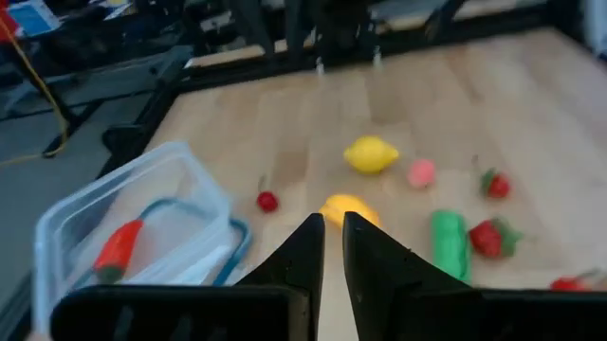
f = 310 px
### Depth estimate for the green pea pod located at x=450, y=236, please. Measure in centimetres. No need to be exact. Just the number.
27

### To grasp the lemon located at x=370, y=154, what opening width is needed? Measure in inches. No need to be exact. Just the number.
2

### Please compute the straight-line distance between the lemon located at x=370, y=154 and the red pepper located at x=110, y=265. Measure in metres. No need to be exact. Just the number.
0.30

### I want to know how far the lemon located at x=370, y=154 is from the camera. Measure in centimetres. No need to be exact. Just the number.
35

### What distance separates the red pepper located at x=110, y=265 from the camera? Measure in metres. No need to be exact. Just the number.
0.31

